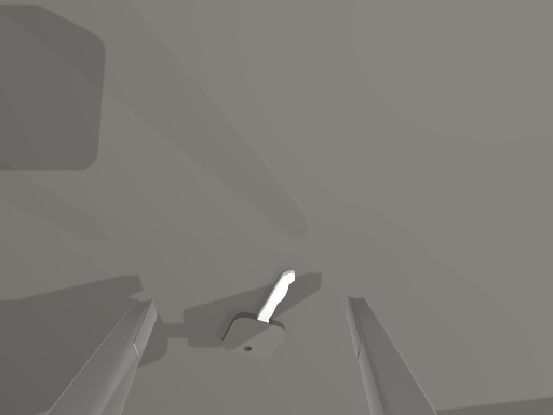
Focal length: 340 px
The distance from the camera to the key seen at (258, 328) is 167 millimetres.
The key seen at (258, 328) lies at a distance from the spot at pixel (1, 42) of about 145 millimetres.
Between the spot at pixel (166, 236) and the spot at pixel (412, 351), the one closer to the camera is the spot at pixel (166, 236).
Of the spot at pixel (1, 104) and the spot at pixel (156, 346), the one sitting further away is the spot at pixel (156, 346).
